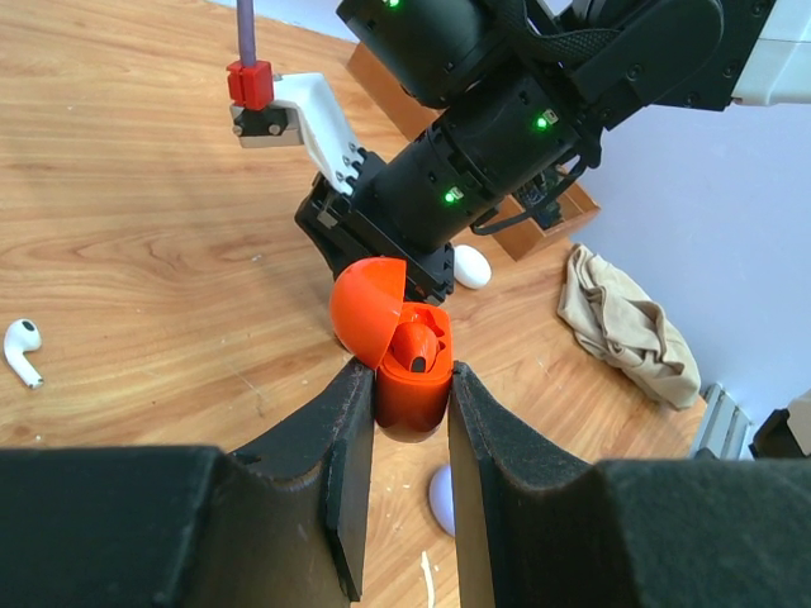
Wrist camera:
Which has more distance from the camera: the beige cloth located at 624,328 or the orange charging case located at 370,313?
The beige cloth
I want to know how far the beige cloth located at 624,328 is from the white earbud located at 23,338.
21.2 inches
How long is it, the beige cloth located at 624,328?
8.0 inches
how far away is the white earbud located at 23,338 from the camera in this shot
9.0 inches
